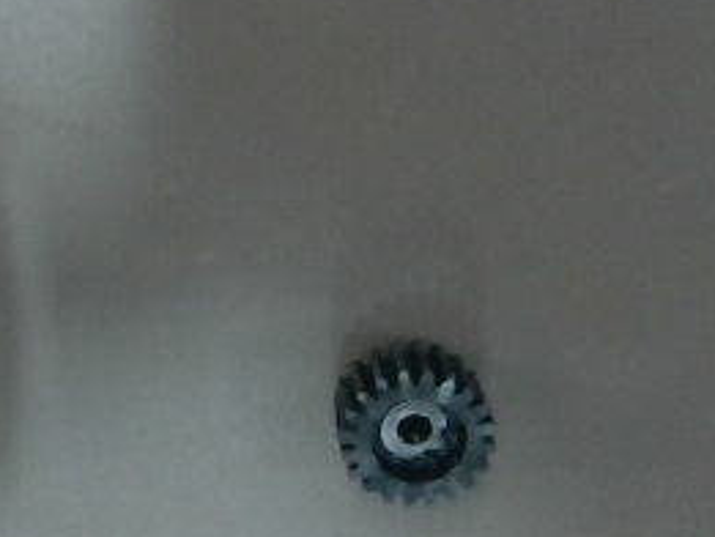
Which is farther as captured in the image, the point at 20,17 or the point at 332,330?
the point at 332,330

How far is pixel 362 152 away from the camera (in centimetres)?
17.4

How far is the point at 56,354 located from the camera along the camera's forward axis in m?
0.181

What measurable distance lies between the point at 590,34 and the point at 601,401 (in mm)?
54

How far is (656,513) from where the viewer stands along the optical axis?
7.86 inches

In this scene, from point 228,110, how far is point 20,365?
0.160ft

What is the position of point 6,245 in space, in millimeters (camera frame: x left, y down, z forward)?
(49, -3, 174)

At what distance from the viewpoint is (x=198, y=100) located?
169mm

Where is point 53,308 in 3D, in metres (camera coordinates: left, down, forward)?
(0.043, 0.006, 0.178)

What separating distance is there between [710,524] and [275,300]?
7.5 cm

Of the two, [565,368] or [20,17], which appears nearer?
[20,17]

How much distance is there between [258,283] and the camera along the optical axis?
180 mm

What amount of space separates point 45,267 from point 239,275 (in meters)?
0.028

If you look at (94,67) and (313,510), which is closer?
(94,67)

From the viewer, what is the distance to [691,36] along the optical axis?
17.3cm

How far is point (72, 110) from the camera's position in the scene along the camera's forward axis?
16.8cm

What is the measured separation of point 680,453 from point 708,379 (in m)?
0.012

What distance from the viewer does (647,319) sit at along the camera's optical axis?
0.616 feet

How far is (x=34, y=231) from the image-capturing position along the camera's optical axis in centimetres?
17.3

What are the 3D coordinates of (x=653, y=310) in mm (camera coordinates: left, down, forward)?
(-41, 6, 187)
